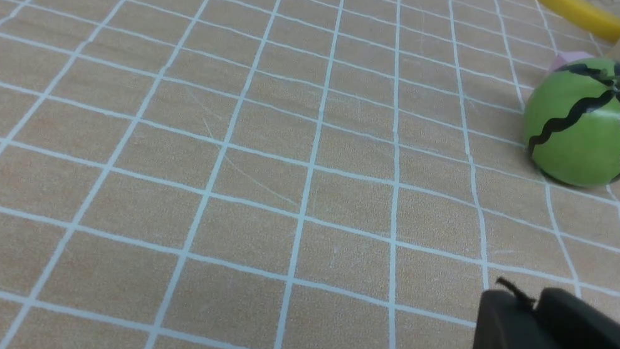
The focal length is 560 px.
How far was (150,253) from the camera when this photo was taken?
242 mm

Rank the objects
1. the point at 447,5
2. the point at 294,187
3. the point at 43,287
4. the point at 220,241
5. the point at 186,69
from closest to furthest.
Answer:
the point at 43,287
the point at 220,241
the point at 294,187
the point at 186,69
the point at 447,5

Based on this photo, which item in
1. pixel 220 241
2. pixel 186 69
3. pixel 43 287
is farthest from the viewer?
pixel 186 69

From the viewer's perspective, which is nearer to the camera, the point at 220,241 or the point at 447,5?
the point at 220,241

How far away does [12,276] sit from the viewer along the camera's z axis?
0.719 ft

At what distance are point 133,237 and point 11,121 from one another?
0.092 meters

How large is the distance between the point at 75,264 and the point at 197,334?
0.192ft

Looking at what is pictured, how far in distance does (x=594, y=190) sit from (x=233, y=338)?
0.833 ft

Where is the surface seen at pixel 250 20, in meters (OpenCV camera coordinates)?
(-0.042, -0.109, 0.405)

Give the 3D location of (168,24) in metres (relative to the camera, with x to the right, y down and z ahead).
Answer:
(-0.093, -0.099, 0.375)

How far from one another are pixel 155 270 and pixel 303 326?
6.6cm

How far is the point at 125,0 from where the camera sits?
1.255 feet

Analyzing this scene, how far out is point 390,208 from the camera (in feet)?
0.985

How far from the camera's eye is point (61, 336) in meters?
0.206

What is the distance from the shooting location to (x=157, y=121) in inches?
11.95

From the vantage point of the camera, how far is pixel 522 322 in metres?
0.100

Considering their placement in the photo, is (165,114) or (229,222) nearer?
(229,222)

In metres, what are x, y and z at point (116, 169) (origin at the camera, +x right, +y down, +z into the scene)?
(-0.093, -0.002, 0.272)

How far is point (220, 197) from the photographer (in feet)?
0.903

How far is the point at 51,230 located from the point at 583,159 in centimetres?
27.7

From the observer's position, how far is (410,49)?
0.434 m

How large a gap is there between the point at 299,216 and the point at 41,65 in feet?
0.548

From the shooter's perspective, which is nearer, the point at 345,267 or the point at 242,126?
the point at 345,267
